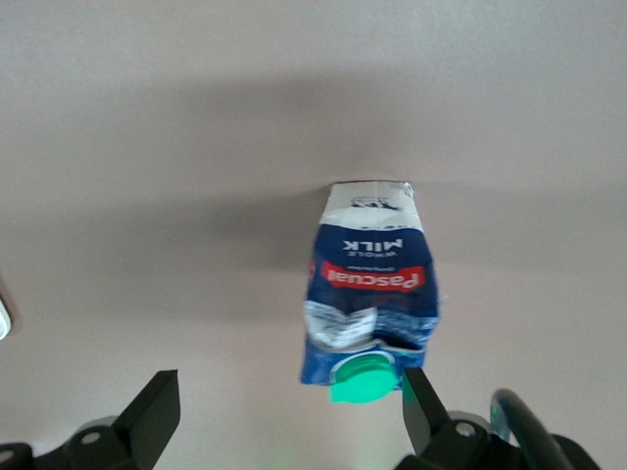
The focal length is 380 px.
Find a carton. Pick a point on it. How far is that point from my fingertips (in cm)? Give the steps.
Where the fingertips would meet: at (290, 374), depth ≈ 16.4 cm
Carton: at (369, 288), depth ≈ 20.0 cm
Ahead = object depth − fingertip depth = 20.0 − 16.4 = 3.6 cm
Right of the fingertips ≈ 3.9 cm
Down from the fingertips ≈ -3.2 cm
Straight-line distance = √(ahead² + right² + down²) = √(3.6² + 3.9² + (-3.2)²) = 6.2 cm
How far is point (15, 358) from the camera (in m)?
0.52
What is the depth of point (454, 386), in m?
0.45
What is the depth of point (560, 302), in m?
0.39
